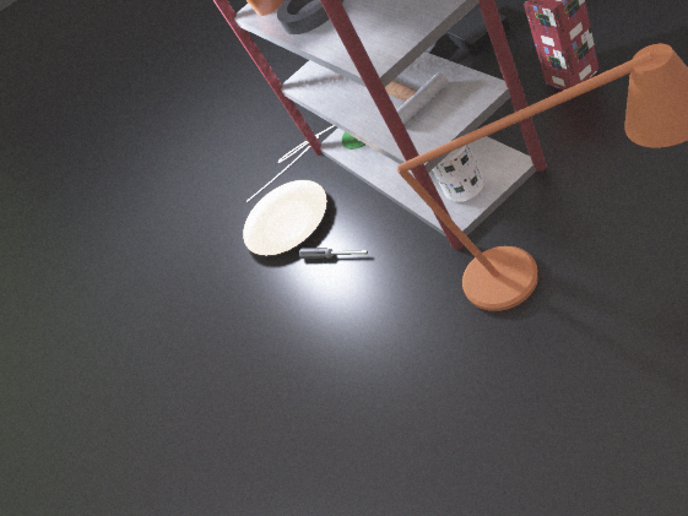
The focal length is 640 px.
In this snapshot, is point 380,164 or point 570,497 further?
point 380,164

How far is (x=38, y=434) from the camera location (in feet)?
4.367

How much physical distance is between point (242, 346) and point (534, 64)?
0.820 meters

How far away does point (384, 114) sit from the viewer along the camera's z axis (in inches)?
35.73

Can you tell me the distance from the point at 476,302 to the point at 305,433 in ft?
1.141

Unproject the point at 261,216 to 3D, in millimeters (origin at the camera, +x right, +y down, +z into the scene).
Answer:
(-182, -92, 1416)

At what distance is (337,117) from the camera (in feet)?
3.888

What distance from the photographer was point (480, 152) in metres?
1.222

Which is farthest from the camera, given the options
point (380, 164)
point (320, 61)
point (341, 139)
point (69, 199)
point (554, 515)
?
point (69, 199)

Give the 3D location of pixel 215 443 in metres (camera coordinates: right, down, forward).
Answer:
(-0.225, 0.323, 1.111)

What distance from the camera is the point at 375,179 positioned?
4.295 feet

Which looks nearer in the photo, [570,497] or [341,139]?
[570,497]

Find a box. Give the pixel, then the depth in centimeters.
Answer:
[473, 32], 143.2 centimeters

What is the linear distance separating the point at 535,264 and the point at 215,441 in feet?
2.030

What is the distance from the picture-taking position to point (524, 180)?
1152mm

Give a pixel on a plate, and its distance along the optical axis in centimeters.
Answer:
(285, 217), 138.9 centimeters

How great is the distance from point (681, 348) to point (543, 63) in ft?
2.032

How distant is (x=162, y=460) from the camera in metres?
1.140

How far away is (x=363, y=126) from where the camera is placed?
3.715 feet
